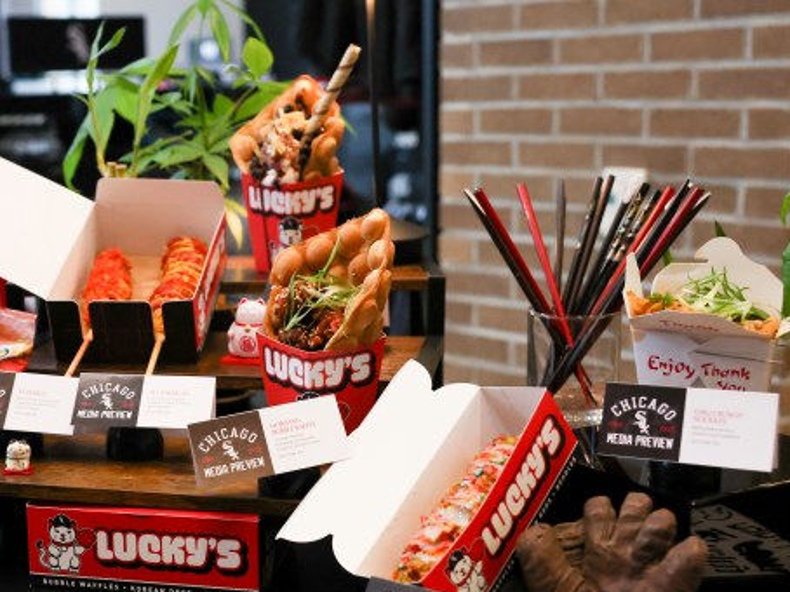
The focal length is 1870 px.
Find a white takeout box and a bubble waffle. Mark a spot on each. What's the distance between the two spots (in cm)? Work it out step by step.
White takeout box: pixel (68, 246), depth: about 186.4 cm
Bubble waffle: pixel (341, 269), depth: about 171.6 cm
Gap across the image: about 26.7 cm
Depth gap = 186.4 - 171.6 = 14.8 cm
Total distance = sqrt(gap across the image^2 + depth gap^2) = sqrt(26.7^2 + 14.8^2) = 30.5 cm
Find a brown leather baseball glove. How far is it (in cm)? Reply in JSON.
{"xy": [613, 589], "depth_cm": 149.0}
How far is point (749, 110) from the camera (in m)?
2.678
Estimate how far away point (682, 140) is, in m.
2.789
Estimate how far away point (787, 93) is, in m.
2.618
